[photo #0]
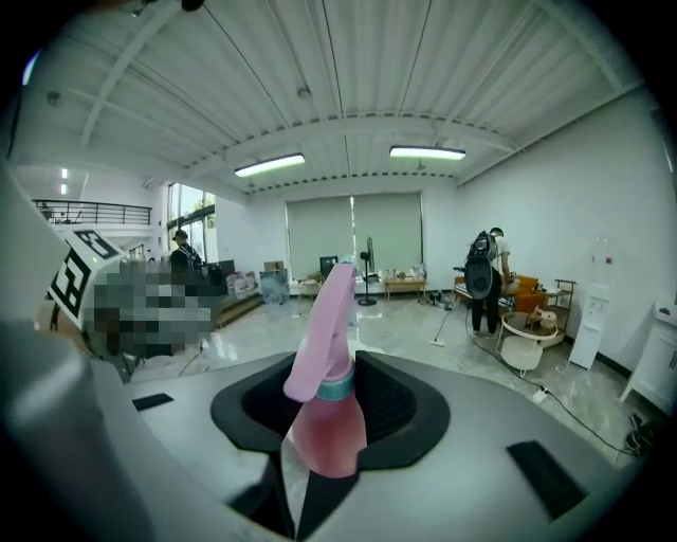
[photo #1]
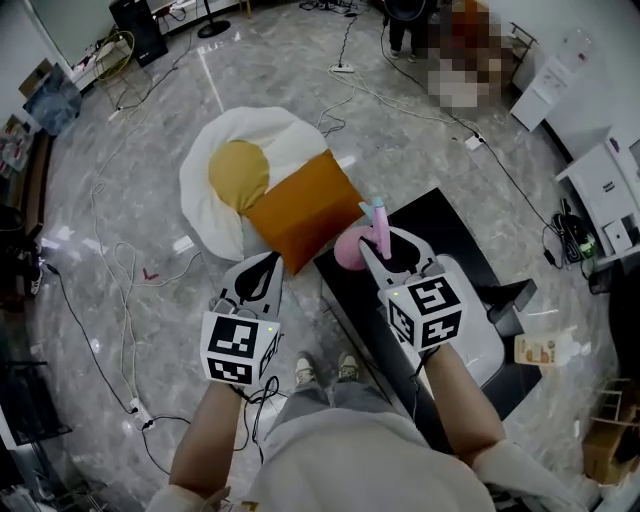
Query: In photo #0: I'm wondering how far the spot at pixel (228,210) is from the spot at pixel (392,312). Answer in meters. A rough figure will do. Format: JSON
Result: {"value_m": 5.0}
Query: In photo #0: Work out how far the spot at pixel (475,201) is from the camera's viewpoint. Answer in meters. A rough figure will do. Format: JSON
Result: {"value_m": 2.7}
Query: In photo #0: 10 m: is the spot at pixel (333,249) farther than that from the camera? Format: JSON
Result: {"value": false}
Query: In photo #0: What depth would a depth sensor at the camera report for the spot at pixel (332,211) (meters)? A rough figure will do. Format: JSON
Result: {"value_m": 3.9}
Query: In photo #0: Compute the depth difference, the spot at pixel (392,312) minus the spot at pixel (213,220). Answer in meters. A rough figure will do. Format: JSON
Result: {"value_m": -1.5}
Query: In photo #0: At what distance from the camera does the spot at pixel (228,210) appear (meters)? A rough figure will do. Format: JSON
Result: {"value_m": 3.9}
